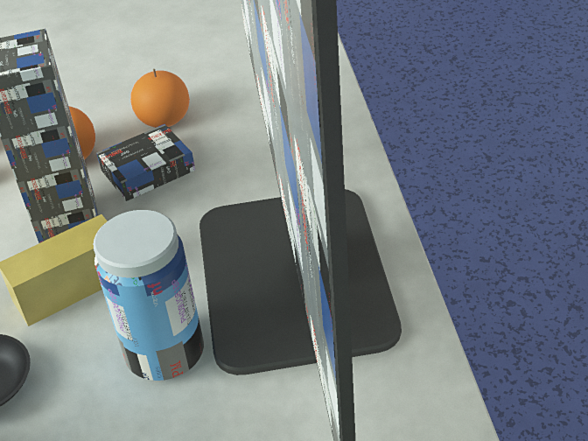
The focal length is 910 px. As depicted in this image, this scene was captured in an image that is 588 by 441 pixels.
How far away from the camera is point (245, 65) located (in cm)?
115.9

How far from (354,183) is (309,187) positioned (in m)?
0.479

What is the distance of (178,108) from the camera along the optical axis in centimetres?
104.1

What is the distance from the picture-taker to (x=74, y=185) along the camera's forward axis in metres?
0.886

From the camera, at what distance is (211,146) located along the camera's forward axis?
40.87 inches

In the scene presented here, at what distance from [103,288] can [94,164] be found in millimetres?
329

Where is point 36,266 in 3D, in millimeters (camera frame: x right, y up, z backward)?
(-238, -42, -835)

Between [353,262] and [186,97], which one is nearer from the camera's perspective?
[353,262]

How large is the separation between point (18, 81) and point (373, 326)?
15.04 inches

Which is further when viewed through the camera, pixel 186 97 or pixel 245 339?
pixel 186 97

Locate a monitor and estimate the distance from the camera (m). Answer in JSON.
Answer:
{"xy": [315, 214], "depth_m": 0.486}

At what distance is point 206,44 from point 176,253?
0.545 metres

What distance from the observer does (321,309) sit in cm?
54.4

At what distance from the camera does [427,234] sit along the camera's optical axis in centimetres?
202.8

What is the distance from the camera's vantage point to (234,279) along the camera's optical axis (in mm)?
865

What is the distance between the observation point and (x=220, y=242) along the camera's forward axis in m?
0.904

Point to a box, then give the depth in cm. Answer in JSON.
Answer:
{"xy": [37, 130], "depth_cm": 83.5}

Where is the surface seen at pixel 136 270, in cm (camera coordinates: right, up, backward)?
(-12.2, -3.9, -70.0)
